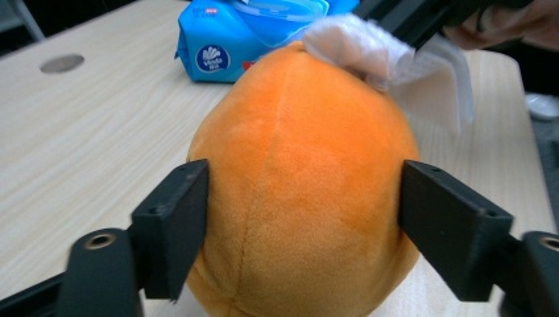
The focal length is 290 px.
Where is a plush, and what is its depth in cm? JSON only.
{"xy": [303, 172], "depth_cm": 8.0}
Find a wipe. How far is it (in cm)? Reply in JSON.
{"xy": [368, 45], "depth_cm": 10.8}
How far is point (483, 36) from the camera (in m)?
0.172
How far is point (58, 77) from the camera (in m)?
0.335
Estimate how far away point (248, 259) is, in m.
0.078
